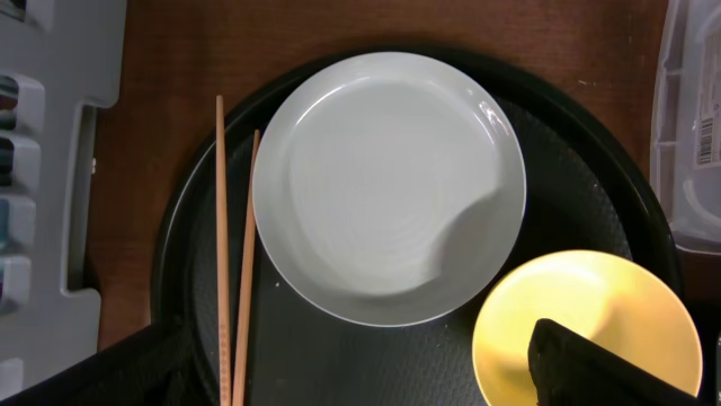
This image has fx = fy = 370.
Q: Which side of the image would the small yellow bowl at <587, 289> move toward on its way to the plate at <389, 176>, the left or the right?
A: Left.
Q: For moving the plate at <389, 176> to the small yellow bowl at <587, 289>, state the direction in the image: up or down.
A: Down.
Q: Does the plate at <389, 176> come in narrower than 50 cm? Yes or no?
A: Yes.
